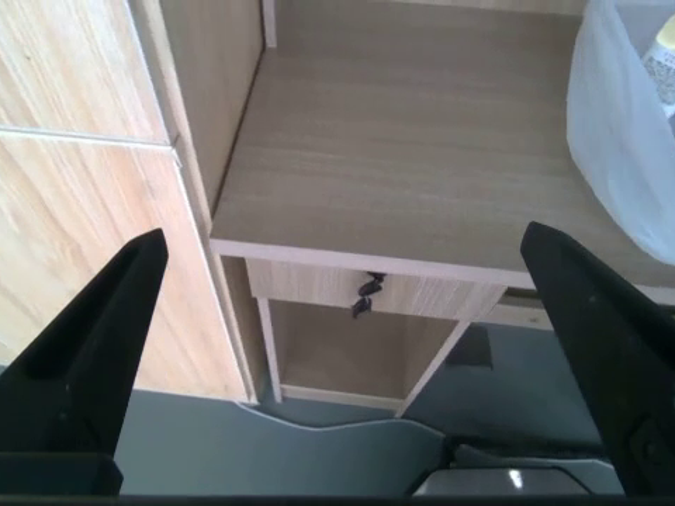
The surface at 239,398 has a depth from the camera of 982 millimetres.
Seen from the camera, the surface at 605,419 lies at a depth of 102 millimetres.
The camera is separated from the surface at 467,257 by 469 millimetres.
The camera is separated from the surface at 54,118 by 351 millimetres.
The z-distance from the camera to the surface at 464,54 is 670 millimetres.
The distance between the lens and the surface at 200,368 is 834 millimetres.
The image puts the surface at 425,104 at a depth of 600 millimetres.
